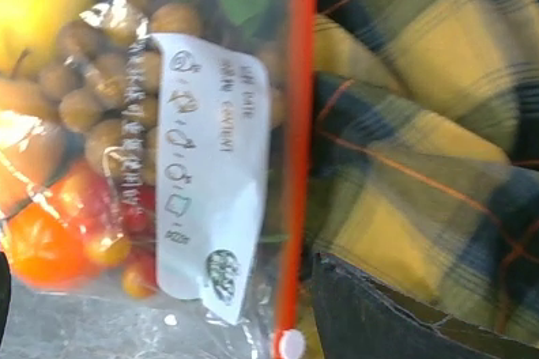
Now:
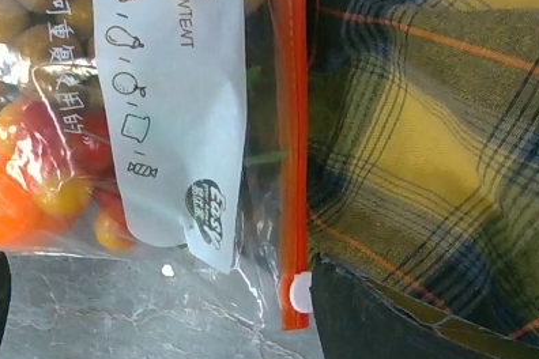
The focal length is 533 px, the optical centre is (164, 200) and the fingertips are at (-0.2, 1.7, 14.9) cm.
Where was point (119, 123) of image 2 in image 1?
[165, 200]
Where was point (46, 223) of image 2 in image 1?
[87, 270]
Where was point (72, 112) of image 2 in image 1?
[132, 188]
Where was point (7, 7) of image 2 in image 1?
[90, 103]
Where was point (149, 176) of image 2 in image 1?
[181, 242]
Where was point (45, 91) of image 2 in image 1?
[112, 170]
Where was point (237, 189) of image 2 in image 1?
[249, 260]
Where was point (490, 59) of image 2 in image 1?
[438, 189]
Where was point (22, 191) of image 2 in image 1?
[73, 242]
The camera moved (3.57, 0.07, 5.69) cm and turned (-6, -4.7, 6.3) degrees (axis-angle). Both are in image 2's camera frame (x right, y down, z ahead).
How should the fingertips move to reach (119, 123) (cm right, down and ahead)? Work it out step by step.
Same point in image 1: (165, 200)
Lens distortion: small
With the camera's turn undone = (165, 200) rotated by (6, 4.7, -6.3) degrees = (206, 141)
Parallax in x = 206 - 119 = 87 px
Pixels from centre = 206 - 164 = 42 px
Depth = (focal length * move right - pixels from centre * move ahead) / parallax = (533 * 3.57 - 42 * 5.69) / 87 = (1902.81 - 238.98) / 87 = 1663.83 / 87 = 19.1 cm
Right of the camera = (x - centre x) * depth / focal length = (119 - 164) * 19.1 / 533 = -1.6 cm
Down from the camera = (y - centre y) * depth / focal length = (123 - 200) * 19.1 / 533 = -2.8 cm
Offset = (right, down, depth) - fingertips = (-1.6, -2.8, 19.1) - (-0.2, 1.7, 14.9) = (-1.4, -4.5, 4.2) cm
Between the fingers? no
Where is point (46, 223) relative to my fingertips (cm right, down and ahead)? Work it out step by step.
Same point in image 1: (87, 270)
Lens distortion: small
With the camera's turn undone = (87, 270) rotated by (6, 4.7, -6.3) degrees = (137, 219)
Parallax in x = 137 - 46 = 91 px
Pixels from centre = 137 - 164 = -27 px
Depth = (focal length * move right - pixels from centre * move ahead) / parallax = (533 * 3.57 - (-27) * 5.69) / 91 = (1902.81 - (-153.63)) / 91 = 2056.44 / 91 = 22.6 cm
Right of the camera = (x - centre x) * depth / focal length = (46 - 164) * 22.6 / 533 = -5.0 cm
Down from the camera = (y - centre y) * depth / focal length = (223 - 200) * 22.6 / 533 = 1.0 cm
Offset = (right, down, depth) - fingertips = (-5.0, 1.0, 22.6) - (-0.2, 1.7, 14.9) = (-4.8, -0.7, 7.7) cm
Between the fingers? no
